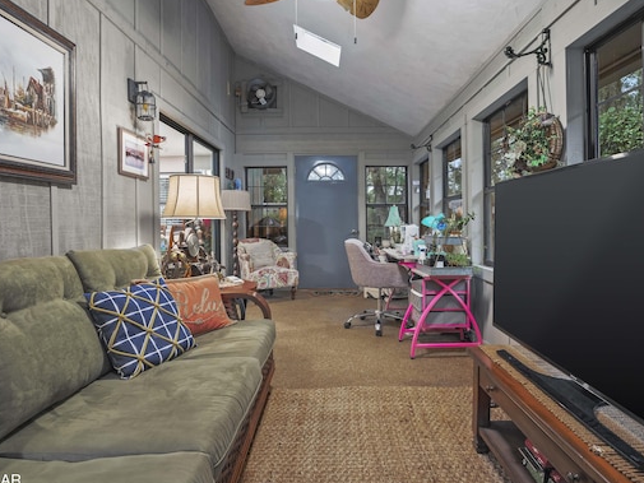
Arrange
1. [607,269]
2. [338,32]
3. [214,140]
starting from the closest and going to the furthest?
[607,269]
[338,32]
[214,140]

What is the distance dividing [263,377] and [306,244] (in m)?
4.12

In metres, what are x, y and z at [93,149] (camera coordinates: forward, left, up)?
(2.23, 1.33, 0.54)

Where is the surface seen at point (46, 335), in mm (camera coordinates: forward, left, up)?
(1317, 936, -320)

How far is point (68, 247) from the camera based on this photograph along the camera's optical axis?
2014mm

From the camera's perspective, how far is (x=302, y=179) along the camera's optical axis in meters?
6.04

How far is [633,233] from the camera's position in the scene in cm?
100

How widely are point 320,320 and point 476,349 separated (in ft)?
8.52

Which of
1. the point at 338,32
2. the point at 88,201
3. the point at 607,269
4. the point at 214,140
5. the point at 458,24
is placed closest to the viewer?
the point at 607,269

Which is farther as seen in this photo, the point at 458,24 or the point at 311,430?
the point at 458,24

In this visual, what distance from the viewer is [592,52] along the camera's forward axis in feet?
6.81

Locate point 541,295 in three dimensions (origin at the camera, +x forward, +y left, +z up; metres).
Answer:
(1.41, -0.82, -0.20)

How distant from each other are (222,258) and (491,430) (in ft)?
13.2

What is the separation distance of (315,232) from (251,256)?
1.21 meters

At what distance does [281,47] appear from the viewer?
16.0ft

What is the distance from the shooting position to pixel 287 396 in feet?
7.80

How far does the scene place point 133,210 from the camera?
2712 millimetres

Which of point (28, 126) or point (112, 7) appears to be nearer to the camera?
point (28, 126)

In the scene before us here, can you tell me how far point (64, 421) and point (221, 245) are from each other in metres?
3.89

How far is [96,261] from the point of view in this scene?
1.83 meters

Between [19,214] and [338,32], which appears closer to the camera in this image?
[19,214]

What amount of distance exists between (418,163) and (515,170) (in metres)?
3.53

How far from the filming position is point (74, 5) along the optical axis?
2.02 meters
